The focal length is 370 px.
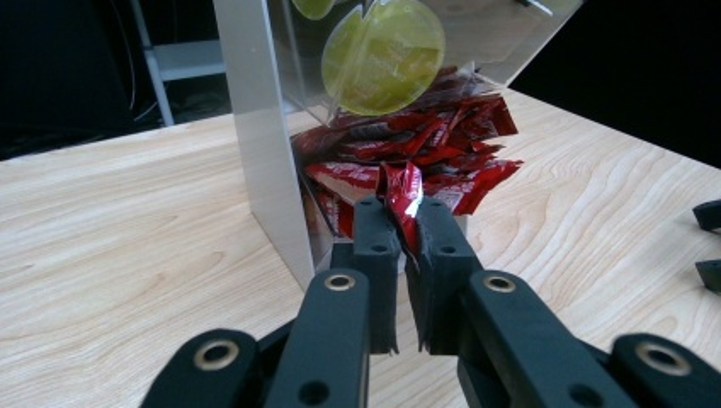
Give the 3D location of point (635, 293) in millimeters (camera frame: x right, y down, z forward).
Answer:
(200, 65, 267)

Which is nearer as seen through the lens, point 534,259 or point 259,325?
point 259,325

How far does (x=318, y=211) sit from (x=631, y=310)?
0.753 ft

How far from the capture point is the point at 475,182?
19.3 cm

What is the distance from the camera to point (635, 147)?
17.85 inches

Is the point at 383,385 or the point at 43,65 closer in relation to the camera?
the point at 383,385

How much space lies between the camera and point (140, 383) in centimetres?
20.0

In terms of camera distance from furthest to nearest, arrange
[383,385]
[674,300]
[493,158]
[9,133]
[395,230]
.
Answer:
1. [9,133]
2. [674,300]
3. [493,158]
4. [383,385]
5. [395,230]

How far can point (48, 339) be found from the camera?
0.218 metres

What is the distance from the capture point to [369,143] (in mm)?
187

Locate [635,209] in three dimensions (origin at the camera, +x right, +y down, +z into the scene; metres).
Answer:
(0.261, 0.005, 0.349)

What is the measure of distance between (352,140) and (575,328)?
0.193m

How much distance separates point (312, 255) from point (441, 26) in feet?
0.463

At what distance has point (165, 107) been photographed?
1599 mm

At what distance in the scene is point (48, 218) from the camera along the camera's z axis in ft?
0.987

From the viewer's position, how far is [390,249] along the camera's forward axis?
82mm

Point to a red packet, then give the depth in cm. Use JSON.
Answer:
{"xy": [405, 196], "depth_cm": 10.7}

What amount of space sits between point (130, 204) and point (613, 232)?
1.386ft
